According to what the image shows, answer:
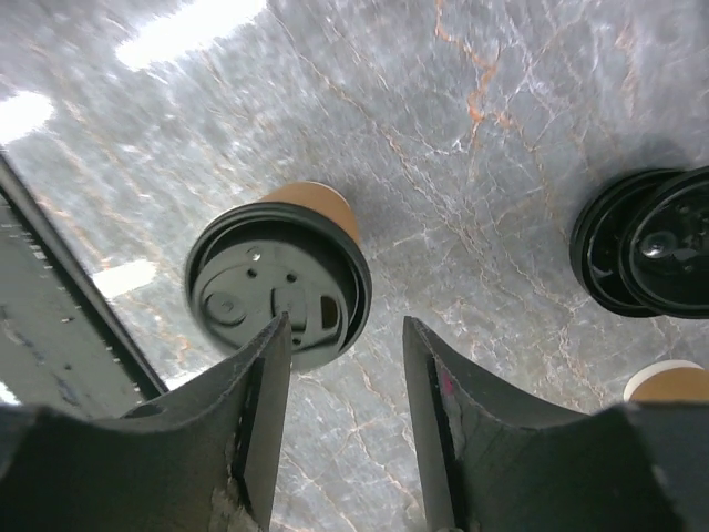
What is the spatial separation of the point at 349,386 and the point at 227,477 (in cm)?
28.5

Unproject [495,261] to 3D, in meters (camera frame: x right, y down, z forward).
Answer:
(0.097, -0.004, 0.294)

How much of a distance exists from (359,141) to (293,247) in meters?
0.115

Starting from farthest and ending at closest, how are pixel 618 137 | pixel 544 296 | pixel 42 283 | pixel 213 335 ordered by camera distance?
pixel 42 283 > pixel 544 296 > pixel 618 137 > pixel 213 335

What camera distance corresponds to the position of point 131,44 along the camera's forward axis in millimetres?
253

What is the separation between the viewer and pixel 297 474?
403 mm

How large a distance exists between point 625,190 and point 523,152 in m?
0.059

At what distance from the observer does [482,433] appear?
61 millimetres

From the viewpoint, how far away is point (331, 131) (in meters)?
0.265

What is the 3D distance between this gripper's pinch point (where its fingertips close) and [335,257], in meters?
0.046

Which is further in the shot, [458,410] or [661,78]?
[661,78]

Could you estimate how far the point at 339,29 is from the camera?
9.48 inches

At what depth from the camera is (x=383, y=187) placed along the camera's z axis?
278 mm

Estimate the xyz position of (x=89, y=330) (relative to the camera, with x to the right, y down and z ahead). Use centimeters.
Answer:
(-21.4, 5.2, 34.9)

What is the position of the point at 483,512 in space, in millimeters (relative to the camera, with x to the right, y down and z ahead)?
(20, 38, 66)

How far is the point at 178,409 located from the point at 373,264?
0.762 feet

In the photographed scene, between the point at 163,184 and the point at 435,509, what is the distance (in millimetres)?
265

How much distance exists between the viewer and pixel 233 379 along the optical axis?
93mm

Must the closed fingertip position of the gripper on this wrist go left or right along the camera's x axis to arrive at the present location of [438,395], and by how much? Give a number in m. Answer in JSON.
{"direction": "right", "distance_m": 0.020}

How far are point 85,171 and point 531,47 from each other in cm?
28.8

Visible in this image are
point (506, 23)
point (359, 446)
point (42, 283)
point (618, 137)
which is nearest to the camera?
point (506, 23)

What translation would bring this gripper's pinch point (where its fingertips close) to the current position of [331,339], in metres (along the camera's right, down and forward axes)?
(-0.008, 0.012, 0.049)

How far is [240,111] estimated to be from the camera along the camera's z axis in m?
0.264

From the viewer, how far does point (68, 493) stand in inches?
1.50

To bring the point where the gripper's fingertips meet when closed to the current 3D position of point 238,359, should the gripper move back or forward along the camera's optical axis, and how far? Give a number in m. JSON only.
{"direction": "back", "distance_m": 0.043}

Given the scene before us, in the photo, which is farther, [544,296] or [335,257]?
[544,296]

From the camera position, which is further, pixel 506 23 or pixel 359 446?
pixel 359 446
